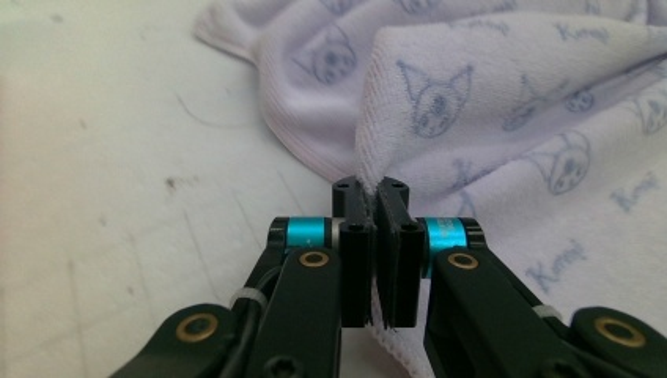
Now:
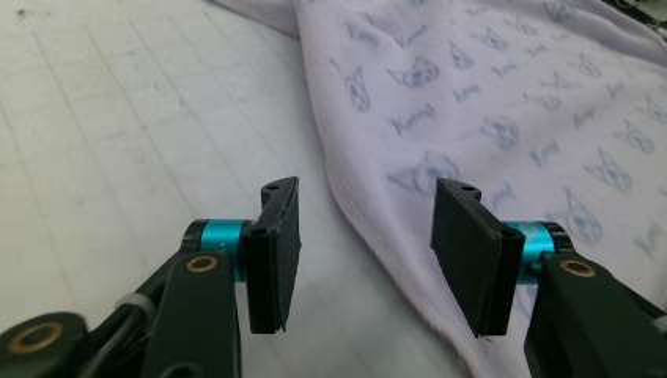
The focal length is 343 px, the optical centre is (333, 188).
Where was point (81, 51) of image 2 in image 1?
[232, 231]
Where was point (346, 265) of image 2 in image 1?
out of view
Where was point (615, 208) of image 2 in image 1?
out of view
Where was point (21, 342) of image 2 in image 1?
on the gripper
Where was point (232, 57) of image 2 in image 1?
hidden
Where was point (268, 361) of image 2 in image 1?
out of view
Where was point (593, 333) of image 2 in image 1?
on the gripper
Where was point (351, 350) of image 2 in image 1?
out of view
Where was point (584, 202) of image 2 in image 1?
out of view
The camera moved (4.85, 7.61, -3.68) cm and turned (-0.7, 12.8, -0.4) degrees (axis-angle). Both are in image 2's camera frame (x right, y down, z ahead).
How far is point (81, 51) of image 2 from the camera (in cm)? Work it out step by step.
Same point in image 1: (232, 231)
Lens distortion: small
Without the rotation = (232, 231) rotated by (0.7, -12.8, 0.4) degrees = (141, 230)
Disparity in y = 230 − 51 = 179 px
Pixels from centre = 230 − 188 = 42 px
Depth = (focal length × move down − pixels from centre × move ahead) ÷ disparity = (343 × 7.61 − 42 × (-3.68)) ÷ 179 = (2610.23 − (-154.56)) ÷ 179 = 2764.79 ÷ 179 = 15.4 cm
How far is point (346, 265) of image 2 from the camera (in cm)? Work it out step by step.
Same point in image 1: out of view, so can't triangulate
Depth by eye ≈ 12.4 cm
